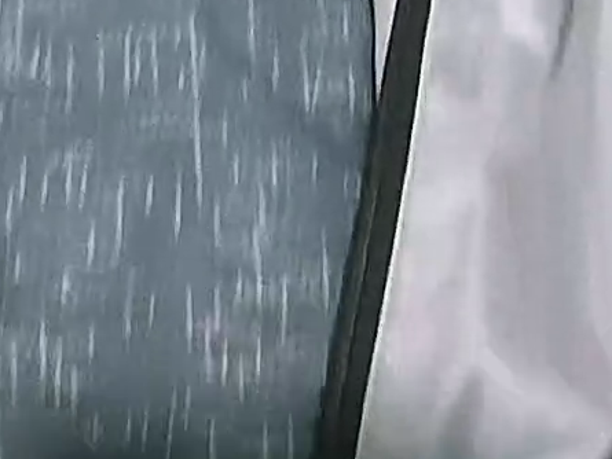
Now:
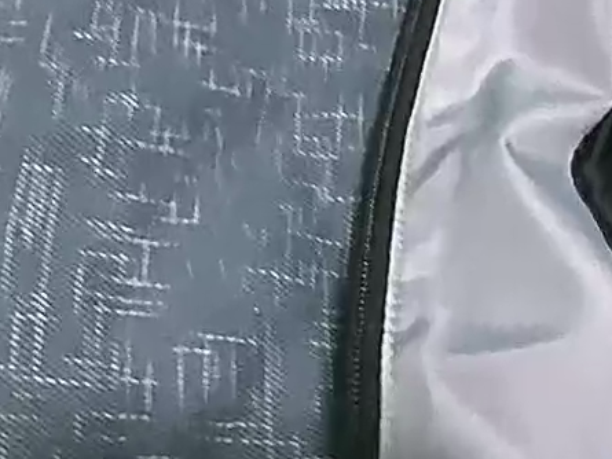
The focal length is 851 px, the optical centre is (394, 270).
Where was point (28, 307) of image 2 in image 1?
out of view
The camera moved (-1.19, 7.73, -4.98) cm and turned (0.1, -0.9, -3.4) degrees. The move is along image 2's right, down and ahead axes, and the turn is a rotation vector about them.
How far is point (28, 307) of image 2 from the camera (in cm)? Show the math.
Same point in image 1: out of view, so can't triangulate
Depth ≈ 17.3 cm
